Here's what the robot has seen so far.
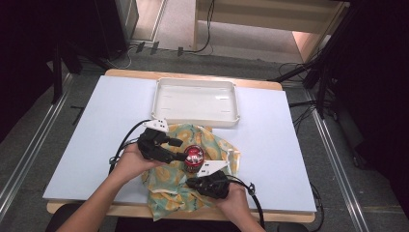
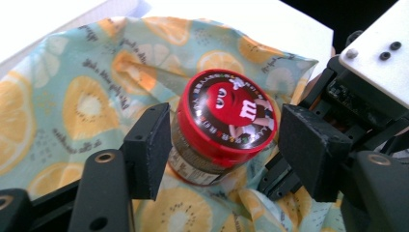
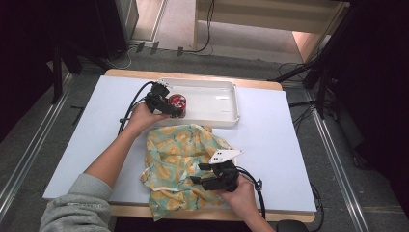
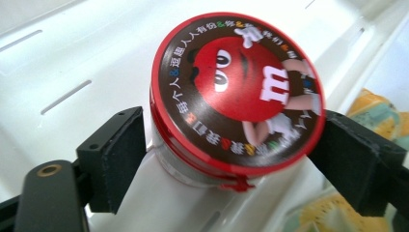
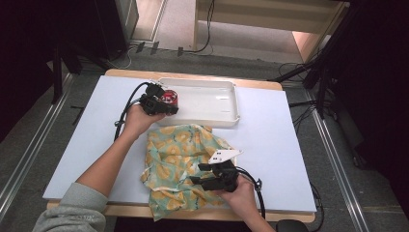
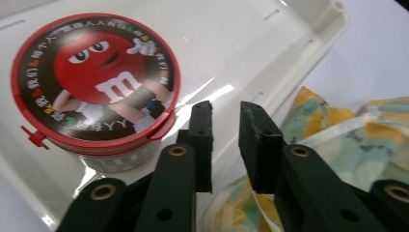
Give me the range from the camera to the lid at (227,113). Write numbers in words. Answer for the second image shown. thirteen centimetres
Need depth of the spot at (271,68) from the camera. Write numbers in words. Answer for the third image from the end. eight centimetres
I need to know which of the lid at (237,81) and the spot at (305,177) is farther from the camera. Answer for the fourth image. the spot at (305,177)
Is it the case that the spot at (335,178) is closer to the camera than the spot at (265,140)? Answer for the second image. yes
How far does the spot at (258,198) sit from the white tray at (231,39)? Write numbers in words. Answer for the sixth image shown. sixteen centimetres
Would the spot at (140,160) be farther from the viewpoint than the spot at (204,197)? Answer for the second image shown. no
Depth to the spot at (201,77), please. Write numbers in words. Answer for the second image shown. fourteen centimetres
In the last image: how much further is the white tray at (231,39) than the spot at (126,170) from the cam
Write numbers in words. eight centimetres
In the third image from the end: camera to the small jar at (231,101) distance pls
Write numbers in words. seven centimetres
